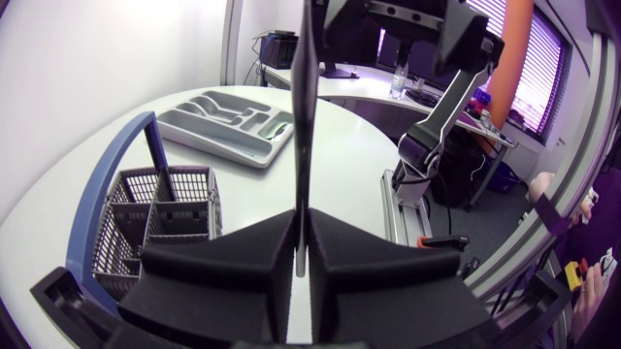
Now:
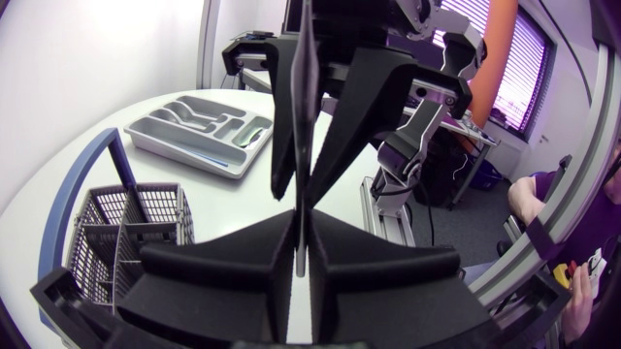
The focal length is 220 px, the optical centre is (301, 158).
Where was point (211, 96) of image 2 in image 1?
[235, 92]
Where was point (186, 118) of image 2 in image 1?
[212, 112]
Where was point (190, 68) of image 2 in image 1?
[213, 66]
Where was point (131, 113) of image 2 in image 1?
[158, 106]
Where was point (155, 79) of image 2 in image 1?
[179, 75]
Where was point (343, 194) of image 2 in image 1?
[365, 187]
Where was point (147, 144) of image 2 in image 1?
[175, 135]
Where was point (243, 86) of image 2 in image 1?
[265, 84]
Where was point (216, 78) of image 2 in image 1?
[240, 75]
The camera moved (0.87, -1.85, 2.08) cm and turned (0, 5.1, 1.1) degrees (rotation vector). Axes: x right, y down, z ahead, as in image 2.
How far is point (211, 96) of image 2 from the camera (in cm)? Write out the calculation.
Same point in image 1: (235, 92)
Lens distortion: too large to triangulate
Depth by eye ≈ 83.8 cm
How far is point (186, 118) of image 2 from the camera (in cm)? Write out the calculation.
Same point in image 1: (212, 112)
Lens distortion: too large to triangulate
Depth by eye ≈ 61.4 cm
